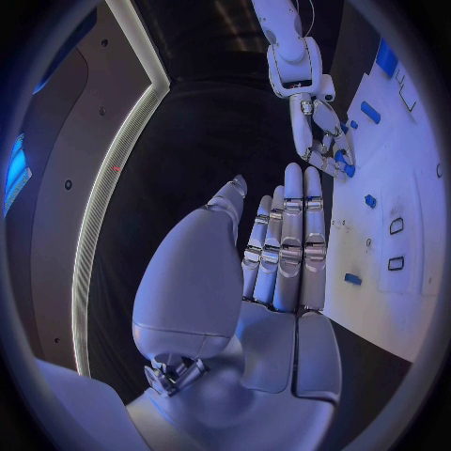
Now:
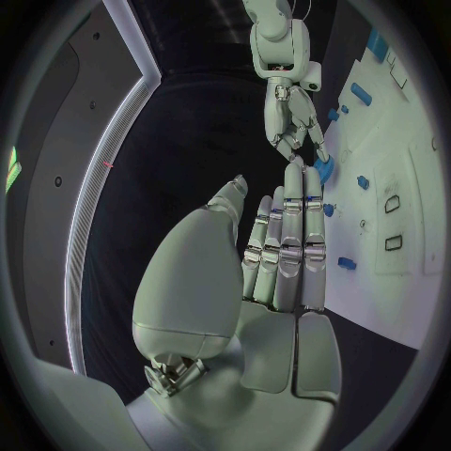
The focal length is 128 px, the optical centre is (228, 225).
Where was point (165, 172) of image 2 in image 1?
[174, 179]
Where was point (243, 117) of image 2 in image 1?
[252, 126]
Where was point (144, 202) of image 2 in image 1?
[153, 208]
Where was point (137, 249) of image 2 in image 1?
[145, 254]
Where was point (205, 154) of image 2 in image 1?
[214, 162]
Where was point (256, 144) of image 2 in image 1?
[265, 153]
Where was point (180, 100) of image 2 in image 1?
[189, 107]
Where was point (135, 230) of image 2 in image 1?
[144, 235]
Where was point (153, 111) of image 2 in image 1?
[162, 117]
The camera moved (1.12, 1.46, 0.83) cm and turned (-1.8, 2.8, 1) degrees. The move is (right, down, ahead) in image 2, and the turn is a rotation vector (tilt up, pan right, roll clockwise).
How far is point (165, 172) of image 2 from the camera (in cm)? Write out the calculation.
Same point in image 1: (174, 179)
Lens distortion: too large to triangulate
Depth ≈ 72.0 cm
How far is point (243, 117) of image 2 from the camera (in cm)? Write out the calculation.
Same point in image 1: (252, 126)
Lens distortion: too large to triangulate
Depth ≈ 69.5 cm
